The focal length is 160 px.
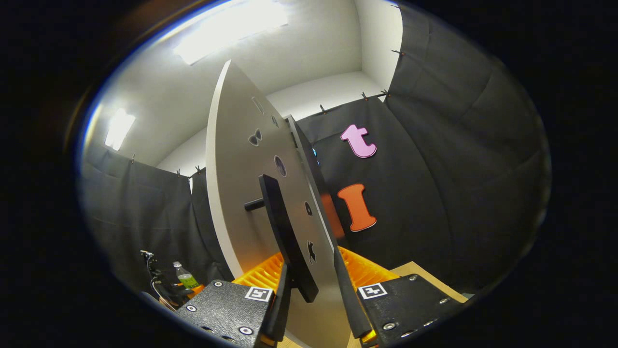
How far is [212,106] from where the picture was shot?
147 millimetres
